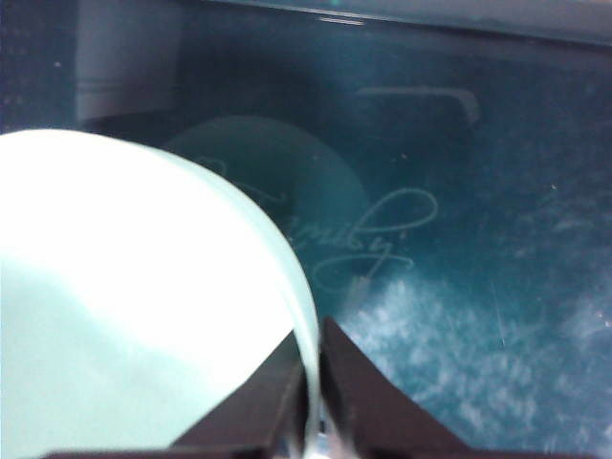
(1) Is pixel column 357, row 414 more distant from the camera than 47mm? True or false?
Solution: True.
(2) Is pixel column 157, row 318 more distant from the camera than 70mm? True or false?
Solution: True.
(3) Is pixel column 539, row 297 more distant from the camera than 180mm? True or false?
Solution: False.
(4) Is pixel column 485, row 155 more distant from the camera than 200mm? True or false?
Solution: False.
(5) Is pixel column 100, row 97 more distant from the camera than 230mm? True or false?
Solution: False.
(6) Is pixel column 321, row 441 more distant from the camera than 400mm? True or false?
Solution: False.
